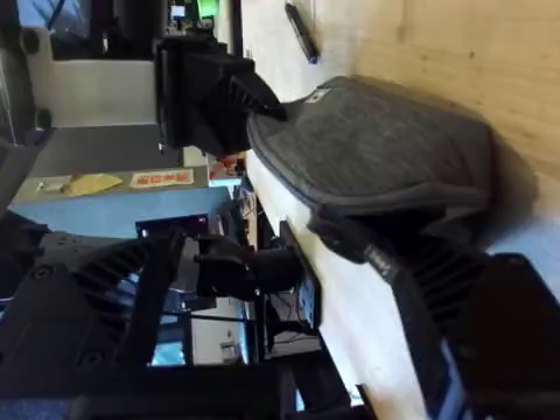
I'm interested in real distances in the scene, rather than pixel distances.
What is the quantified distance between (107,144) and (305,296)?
5474mm

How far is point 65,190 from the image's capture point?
11.585ft

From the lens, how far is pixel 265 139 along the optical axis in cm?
29.1

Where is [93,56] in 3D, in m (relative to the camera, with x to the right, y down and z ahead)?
(-0.181, -0.149, 0.411)

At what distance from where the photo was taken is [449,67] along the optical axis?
0.779 feet

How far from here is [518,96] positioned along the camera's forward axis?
0.19 metres

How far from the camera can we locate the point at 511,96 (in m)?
0.20

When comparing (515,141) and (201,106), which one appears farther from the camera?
(201,106)

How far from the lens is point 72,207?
134.24 inches

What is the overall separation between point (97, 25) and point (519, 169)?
40.4 cm

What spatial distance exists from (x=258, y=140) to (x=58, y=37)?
20.9cm

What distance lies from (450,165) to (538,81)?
0.05m

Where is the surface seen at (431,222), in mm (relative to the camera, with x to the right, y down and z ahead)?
(74, 6, 209)

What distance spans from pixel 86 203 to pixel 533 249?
3636mm

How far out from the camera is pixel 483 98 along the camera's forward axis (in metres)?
0.21

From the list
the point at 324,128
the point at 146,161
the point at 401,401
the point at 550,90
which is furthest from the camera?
the point at 146,161

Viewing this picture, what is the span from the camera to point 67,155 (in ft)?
17.53

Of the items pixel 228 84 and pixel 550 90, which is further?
pixel 228 84

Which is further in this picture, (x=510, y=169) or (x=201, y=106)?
(x=201, y=106)

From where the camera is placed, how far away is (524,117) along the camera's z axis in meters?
0.19

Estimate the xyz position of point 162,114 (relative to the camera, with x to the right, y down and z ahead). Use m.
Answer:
(-0.111, -0.090, 0.400)

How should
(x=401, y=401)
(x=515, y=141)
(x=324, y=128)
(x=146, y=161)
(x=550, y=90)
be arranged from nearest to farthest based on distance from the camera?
(x=550, y=90) → (x=515, y=141) → (x=324, y=128) → (x=401, y=401) → (x=146, y=161)

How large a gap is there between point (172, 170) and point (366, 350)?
373.0 cm
